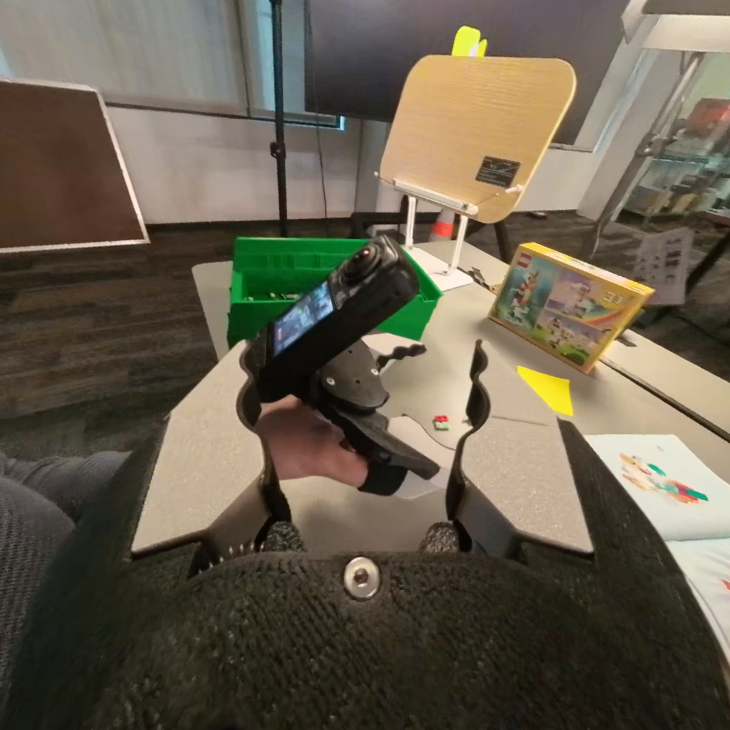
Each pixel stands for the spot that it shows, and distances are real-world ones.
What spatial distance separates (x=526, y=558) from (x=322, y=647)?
0.128 ft

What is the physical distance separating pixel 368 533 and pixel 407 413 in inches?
6.15

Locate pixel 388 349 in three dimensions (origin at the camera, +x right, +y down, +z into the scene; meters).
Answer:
(0.020, -0.013, 0.261)

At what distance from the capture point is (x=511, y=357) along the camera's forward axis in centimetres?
51.0

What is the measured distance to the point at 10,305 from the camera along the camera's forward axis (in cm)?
155.1

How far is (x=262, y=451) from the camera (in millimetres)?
77

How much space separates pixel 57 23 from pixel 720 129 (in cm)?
660.5

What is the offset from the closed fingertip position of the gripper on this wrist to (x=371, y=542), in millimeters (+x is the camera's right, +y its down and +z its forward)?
(6, 172, 121)

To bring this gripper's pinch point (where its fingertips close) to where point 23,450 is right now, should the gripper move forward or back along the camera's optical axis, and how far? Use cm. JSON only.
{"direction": "forward", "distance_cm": 83.8}

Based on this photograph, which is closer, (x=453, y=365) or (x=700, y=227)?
(x=453, y=365)

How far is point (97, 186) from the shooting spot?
79.20 inches

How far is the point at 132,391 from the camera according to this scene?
48.15 inches

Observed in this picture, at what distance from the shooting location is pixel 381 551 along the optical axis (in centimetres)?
26.9

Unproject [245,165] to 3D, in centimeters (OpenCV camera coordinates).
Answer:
(-95.1, -159.1, 244.4)

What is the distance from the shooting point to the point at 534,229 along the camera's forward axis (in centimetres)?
369.4

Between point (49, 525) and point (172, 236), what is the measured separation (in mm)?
2788

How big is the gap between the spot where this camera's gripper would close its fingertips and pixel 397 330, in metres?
0.32

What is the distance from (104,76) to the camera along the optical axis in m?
1.88

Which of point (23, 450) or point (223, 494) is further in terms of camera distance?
point (23, 450)

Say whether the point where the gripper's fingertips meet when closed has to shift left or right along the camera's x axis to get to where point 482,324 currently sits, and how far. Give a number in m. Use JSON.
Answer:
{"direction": "right", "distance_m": 0.222}

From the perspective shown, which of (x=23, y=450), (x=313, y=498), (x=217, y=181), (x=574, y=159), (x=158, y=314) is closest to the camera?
(x=313, y=498)

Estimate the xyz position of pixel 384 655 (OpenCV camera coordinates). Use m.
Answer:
(0.003, 0.040, 0.042)

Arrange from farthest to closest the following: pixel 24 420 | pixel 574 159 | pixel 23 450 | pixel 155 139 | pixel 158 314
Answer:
1. pixel 574 159
2. pixel 155 139
3. pixel 158 314
4. pixel 24 420
5. pixel 23 450

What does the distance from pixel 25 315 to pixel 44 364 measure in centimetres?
47.2

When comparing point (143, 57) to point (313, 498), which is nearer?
point (313, 498)

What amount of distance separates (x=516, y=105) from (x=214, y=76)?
2.53 m

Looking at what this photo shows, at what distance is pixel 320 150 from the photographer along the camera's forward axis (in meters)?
2.59
